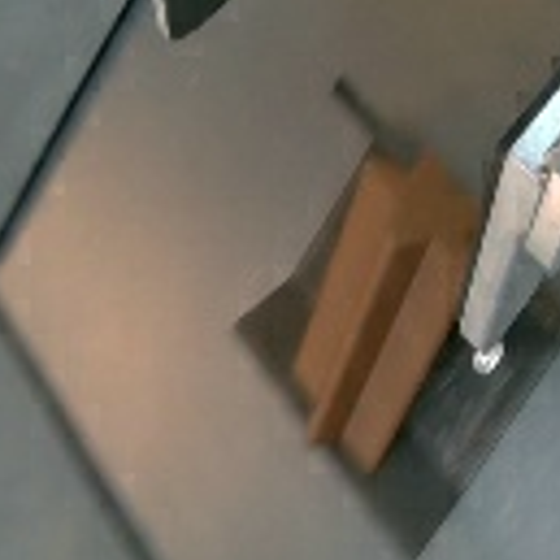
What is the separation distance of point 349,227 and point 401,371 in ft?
0.160

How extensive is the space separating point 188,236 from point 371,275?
6.68 inches

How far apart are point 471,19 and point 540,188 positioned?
0.258 m

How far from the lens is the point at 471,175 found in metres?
0.335

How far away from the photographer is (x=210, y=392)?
38.3 centimetres

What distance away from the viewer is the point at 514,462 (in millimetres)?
317

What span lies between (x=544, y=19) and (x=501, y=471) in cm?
16.5

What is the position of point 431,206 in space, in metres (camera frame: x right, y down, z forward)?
(0.058, -0.021, 0.256)

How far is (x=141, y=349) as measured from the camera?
1.322ft

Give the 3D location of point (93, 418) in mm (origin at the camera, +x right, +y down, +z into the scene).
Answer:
(-113, 63, 413)

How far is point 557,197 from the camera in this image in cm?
10.3

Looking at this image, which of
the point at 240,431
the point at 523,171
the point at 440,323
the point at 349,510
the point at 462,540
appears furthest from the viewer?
the point at 240,431

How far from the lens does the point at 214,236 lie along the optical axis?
1.275 feet

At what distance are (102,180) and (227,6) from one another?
4.41 inches

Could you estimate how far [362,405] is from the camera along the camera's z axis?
0.978 ft

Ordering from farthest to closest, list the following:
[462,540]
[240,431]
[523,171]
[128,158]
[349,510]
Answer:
[128,158], [240,431], [349,510], [462,540], [523,171]

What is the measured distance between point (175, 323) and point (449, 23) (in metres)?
0.195

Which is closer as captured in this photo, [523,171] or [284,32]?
[523,171]

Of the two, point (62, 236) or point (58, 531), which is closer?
point (58, 531)

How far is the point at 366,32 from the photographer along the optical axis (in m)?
0.361

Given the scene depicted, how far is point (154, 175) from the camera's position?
408mm

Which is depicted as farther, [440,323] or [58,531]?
[58,531]

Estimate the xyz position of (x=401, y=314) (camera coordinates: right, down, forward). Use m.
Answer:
(0.048, 0.010, 0.267)
